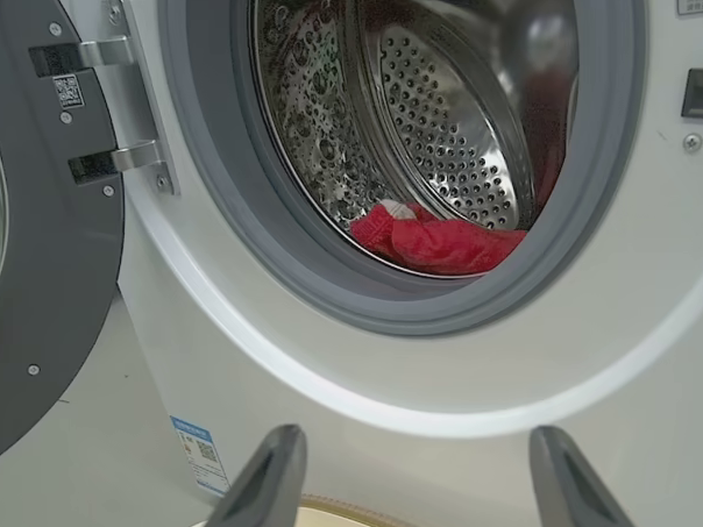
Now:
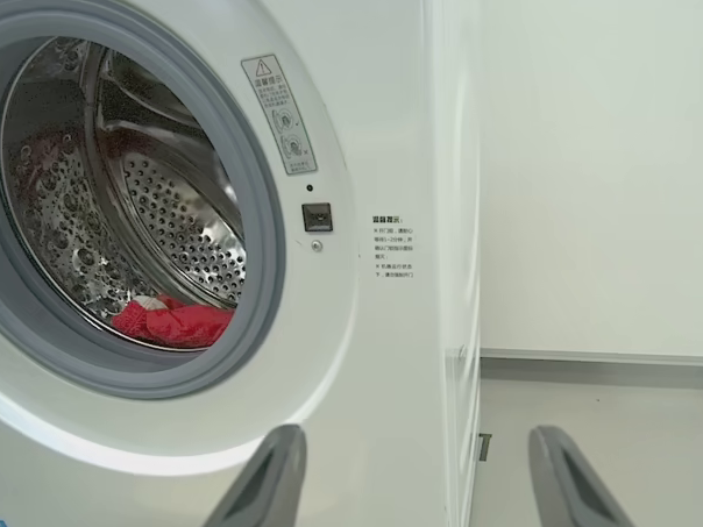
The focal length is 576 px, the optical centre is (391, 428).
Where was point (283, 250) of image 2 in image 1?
[630, 145]
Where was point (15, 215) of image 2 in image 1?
[263, 88]
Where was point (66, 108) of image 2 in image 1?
out of view
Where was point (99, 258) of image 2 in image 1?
[339, 154]
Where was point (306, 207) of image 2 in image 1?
[695, 75]
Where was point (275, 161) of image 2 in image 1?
out of view
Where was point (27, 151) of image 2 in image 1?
[282, 14]
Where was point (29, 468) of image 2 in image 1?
[238, 387]
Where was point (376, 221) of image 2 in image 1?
out of view
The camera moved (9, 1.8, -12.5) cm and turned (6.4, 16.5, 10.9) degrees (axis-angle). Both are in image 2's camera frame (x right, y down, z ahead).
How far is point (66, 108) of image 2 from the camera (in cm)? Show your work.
In image 1: out of view, so can't triangulate
Estimated depth ≈ 71.1 cm
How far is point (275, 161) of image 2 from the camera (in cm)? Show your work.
In image 1: out of view, so can't triangulate
Estimated depth ≈ 40.5 cm
